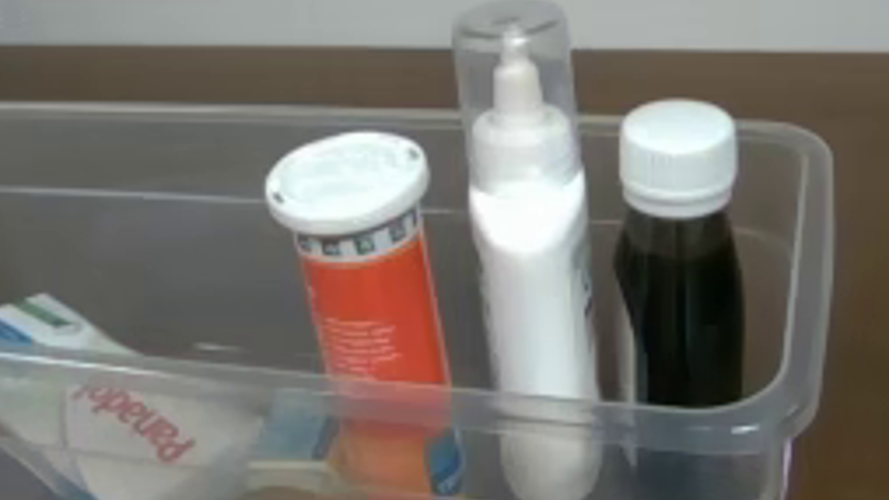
Operator: If I poke the right side of the white cap at column 677, row 134, as seen in the image, does it move closer to the white bottle at column 530, row 187?
Robot: Yes
Operator: If the white cap at column 677, row 134 shifted slightly right in the frame, would the horizontal distance between the white cap at column 677, row 134 and the white bottle at column 530, row 187 shrink?
Robot: No
